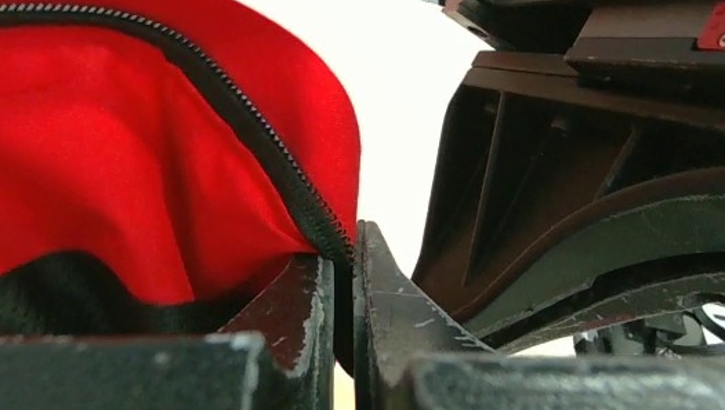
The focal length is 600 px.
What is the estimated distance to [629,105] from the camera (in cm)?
10.2

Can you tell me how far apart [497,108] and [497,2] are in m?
0.028

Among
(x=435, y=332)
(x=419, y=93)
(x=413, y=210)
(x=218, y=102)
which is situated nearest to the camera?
(x=435, y=332)

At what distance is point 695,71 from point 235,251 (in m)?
0.087

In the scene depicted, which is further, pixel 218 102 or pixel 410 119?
pixel 410 119

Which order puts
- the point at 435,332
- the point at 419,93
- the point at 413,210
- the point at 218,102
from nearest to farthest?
the point at 435,332, the point at 218,102, the point at 413,210, the point at 419,93

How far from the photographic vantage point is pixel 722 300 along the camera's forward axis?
120 mm

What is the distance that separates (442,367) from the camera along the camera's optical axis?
0.034 meters

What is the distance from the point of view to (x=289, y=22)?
46.3 centimetres

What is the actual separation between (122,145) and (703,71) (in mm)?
107

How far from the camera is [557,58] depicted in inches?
5.02

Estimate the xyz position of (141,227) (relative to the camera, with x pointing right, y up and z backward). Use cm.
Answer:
(-4.7, -0.5, -12.7)

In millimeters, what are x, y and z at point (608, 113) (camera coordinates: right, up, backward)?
(45, 17, -108)

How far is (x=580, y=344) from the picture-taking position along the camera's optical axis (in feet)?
1.193

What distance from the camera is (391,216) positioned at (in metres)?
0.377

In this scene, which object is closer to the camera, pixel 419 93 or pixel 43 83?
pixel 43 83

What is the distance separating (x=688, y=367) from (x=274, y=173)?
88 millimetres

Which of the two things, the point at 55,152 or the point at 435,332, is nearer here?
the point at 435,332

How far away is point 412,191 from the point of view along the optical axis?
394 millimetres

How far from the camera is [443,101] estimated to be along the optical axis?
18.08 inches

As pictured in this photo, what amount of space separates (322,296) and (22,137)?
7.5 cm

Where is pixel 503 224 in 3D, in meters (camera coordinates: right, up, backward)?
(0.034, -0.004, -0.146)

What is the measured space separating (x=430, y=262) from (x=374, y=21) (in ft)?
1.215
